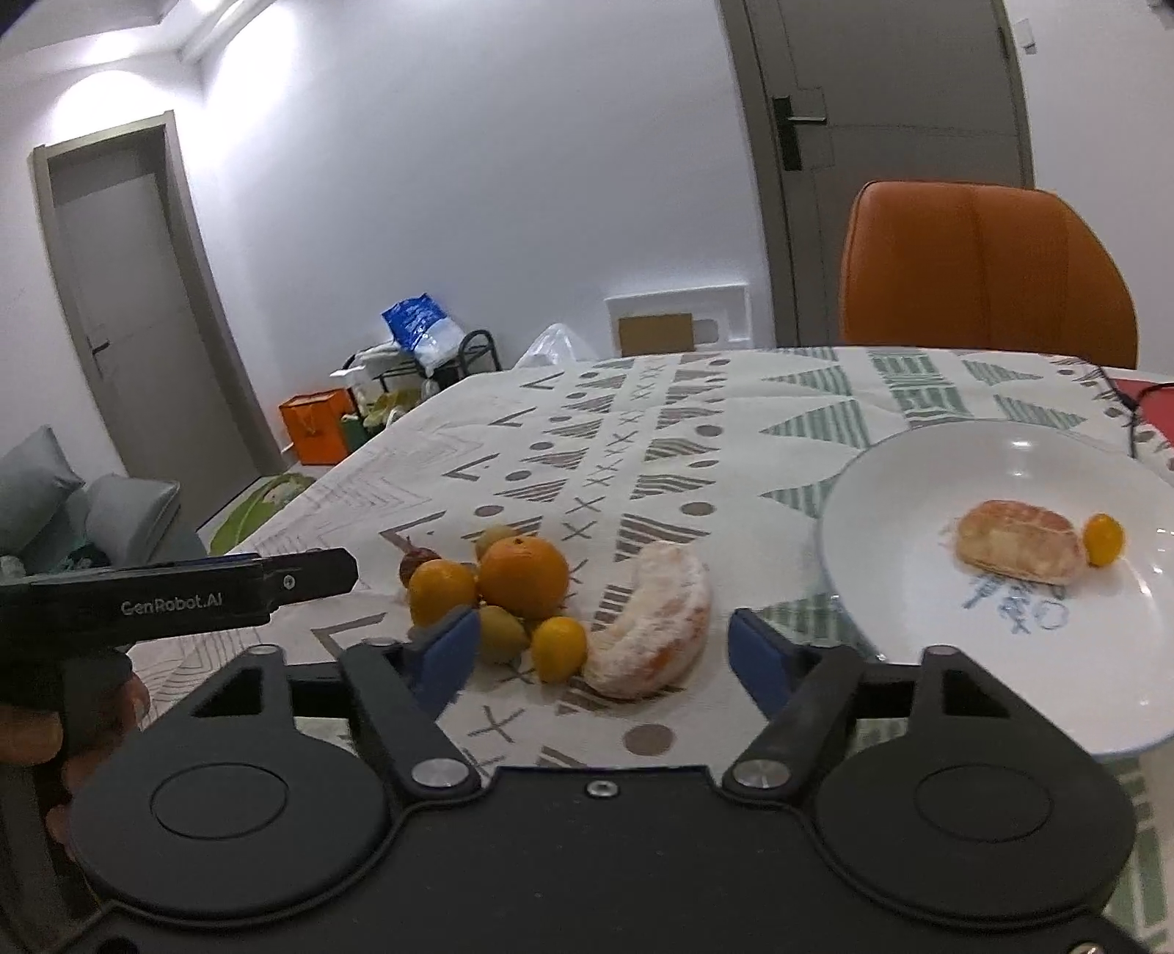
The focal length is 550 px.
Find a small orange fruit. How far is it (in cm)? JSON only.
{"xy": [523, 571], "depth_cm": 24.3}
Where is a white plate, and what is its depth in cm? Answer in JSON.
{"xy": [902, 505], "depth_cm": 23.6}
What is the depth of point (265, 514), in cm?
210.5
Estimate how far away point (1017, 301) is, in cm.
57.1
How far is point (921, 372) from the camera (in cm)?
39.4
